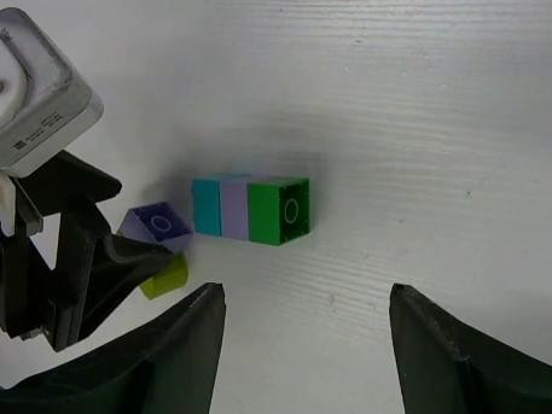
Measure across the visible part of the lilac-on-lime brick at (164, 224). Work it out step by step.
Real size ~ 4.1 cm
Edges: (127, 213), (191, 233)
Size in the image = sqrt((191 - 127)**2 + (233 - 213)**2) = 67 px
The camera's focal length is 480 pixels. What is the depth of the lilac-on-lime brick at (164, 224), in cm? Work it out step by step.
Depth = focal length * real size / size in the image = 480 * 4.1 / 67 = 29.4 cm
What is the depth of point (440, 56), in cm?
21.3
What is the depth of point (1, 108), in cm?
14.5
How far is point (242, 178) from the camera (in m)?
0.263
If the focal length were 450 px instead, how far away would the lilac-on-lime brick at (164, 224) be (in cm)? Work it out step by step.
Depth = focal length * real size / size in the image = 450 * 4.1 / 67 = 27.5 cm
